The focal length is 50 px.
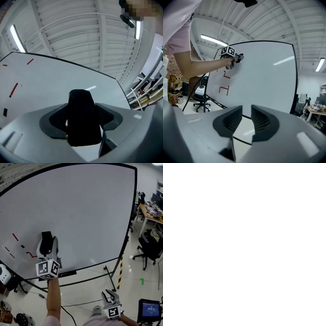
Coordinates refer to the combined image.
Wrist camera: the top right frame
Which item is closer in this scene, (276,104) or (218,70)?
(276,104)

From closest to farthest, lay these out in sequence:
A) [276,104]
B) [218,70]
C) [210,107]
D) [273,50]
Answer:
[276,104] < [273,50] < [218,70] < [210,107]

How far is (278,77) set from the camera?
368 millimetres

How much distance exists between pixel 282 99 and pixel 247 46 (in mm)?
701

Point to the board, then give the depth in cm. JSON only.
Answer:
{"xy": [265, 82], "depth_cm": 40.5}

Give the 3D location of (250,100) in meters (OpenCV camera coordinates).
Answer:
(0.060, 0.174, 0.428)

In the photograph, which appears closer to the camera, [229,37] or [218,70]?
[218,70]

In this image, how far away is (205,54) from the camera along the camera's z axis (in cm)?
304.2

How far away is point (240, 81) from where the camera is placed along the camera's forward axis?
0.497 metres

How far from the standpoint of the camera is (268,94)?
38.0cm

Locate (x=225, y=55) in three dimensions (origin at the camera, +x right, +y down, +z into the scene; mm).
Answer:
(-140, -186, 309)

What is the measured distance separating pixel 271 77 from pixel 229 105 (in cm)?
52.5

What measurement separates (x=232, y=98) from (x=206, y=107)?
162.4 centimetres

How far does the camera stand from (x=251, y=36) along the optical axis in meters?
1.467

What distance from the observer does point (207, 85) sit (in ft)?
2.405

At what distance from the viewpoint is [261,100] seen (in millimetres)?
392

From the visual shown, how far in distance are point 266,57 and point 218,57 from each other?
76.4 centimetres

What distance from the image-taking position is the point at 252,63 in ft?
1.562
